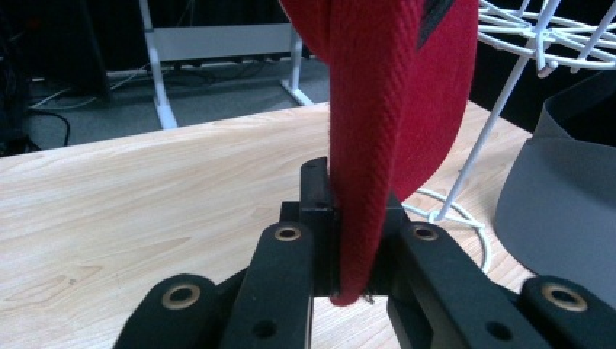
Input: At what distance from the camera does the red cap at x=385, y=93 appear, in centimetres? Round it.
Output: 6
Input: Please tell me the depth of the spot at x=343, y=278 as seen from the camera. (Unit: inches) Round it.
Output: 3
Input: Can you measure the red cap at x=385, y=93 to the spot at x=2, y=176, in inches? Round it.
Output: 17
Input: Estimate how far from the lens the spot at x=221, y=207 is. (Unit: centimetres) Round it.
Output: 33
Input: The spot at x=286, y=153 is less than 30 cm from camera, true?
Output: No
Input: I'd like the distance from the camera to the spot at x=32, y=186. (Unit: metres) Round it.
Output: 0.32
